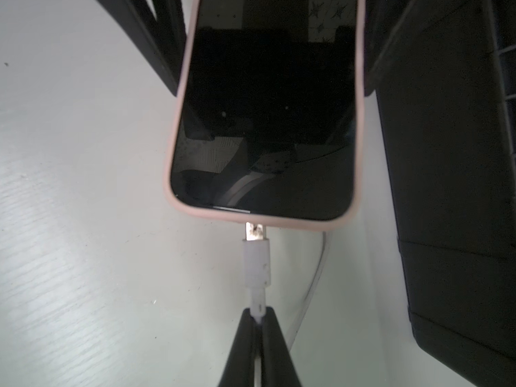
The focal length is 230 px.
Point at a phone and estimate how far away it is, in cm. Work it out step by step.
Pixel: (264, 162)
Edges: (177, 101), (363, 111)
Apparent size = √((363 − 177)² + (111 − 101)²) = 186 px
Real size ≈ 6.7 cm
Depth = focal length × real size ÷ apparent size = 230 × 6.7 ÷ 186 = 8.3 cm
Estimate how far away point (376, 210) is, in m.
0.24
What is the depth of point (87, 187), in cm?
14.8
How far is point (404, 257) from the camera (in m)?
0.24
